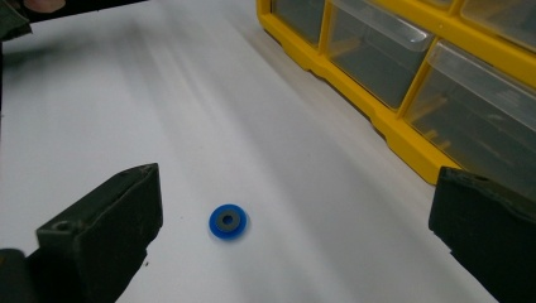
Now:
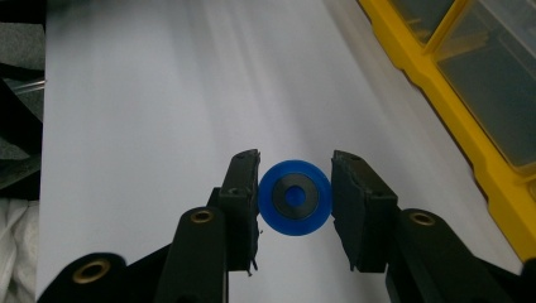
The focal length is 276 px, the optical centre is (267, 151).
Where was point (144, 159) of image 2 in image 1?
[104, 160]
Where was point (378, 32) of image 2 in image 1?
[287, 49]
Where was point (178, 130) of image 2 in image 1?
[134, 134]
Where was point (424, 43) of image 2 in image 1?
[317, 48]
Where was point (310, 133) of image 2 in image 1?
[247, 119]
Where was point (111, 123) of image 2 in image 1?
[71, 138]
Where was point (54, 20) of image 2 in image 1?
[10, 73]
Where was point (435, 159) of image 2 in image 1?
[345, 122]
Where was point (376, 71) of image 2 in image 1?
[290, 74]
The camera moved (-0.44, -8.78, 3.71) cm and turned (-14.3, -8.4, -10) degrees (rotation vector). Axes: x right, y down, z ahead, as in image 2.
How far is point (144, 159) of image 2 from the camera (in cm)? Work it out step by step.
In image 1: (104, 160)
Lens distortion: small
Corrected for the turn = (104, 160) rotated by (14.3, 8.4, 10) degrees = (157, 68)
Parallax in y = 68 - 159 = -91 px
Pixels from centre = 68 - 151 = -83 px
Depth = (focal length * move down - pixels from centre * move ahead) / parallax = (276 * (-8.78) - (-83) * 3.71) / (-91) = (-2423.28 - (-307.93)) / (-91) = -2115.35 / (-91) = 23.2 cm
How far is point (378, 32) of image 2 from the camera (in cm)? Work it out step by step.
In image 1: (287, 49)
Lens distortion: small
Corrected for the turn = (287, 49) rotated by (14.3, 8.4, 10) degrees = (362, -33)
Parallax in y = -33 - 32 = -65 px
Pixels from centre = -33 - 151 = -184 px
Depth = (focal length * move down - pixels from centre * move ahead) / parallax = (276 * (-8.78) - (-184) * 3.71) / (-65) = (-2423.28 - (-682.64)) / (-65) = -1740.64 / (-65) = 26.8 cm
